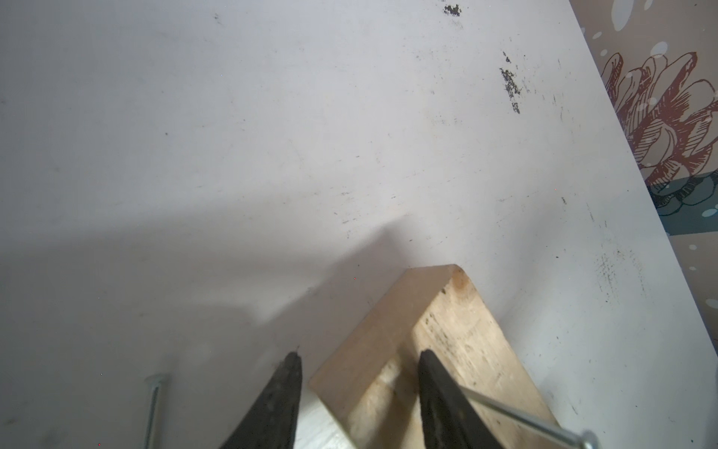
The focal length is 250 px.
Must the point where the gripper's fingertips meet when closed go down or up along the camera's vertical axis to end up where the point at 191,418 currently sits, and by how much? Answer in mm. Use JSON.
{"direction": "down", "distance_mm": 19}

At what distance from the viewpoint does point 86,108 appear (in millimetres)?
99

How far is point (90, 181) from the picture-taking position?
0.10 meters

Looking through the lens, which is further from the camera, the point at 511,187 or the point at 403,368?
the point at 511,187

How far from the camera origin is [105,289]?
0.09m

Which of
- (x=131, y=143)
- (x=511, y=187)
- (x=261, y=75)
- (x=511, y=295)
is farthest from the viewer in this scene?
(x=511, y=187)

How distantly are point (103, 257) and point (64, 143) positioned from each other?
0.141 ft

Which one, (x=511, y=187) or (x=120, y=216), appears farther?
(x=511, y=187)

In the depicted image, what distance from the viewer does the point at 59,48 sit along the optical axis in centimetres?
9.9

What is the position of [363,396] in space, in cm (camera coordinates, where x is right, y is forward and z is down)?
(0.2, 8.5, 5.6)

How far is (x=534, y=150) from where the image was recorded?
25.5 centimetres

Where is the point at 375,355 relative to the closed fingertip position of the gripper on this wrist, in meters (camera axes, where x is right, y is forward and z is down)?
(0.007, 0.005, 0.000)

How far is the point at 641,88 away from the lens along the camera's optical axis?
16.27 inches

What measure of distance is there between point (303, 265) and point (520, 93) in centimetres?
28.6

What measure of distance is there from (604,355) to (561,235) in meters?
0.11

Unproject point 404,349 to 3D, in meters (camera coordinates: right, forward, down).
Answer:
(0.018, 0.095, 0.046)

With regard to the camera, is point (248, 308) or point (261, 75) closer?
point (248, 308)

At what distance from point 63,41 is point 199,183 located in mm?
71

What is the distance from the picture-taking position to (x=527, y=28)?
31.2 cm

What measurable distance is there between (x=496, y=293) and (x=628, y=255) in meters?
0.26

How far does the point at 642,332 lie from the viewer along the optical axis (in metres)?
0.28

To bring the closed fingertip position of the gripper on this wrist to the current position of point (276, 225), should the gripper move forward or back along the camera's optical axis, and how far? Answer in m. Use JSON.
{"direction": "forward", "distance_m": 0.027}

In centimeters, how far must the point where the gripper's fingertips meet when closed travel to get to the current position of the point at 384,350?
1.1

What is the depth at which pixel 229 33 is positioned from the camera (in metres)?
0.13

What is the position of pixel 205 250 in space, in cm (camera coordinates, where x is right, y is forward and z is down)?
(-6.4, 10.7, 1.2)

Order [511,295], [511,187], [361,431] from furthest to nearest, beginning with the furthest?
1. [511,187]
2. [511,295]
3. [361,431]

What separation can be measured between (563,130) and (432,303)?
0.31 meters
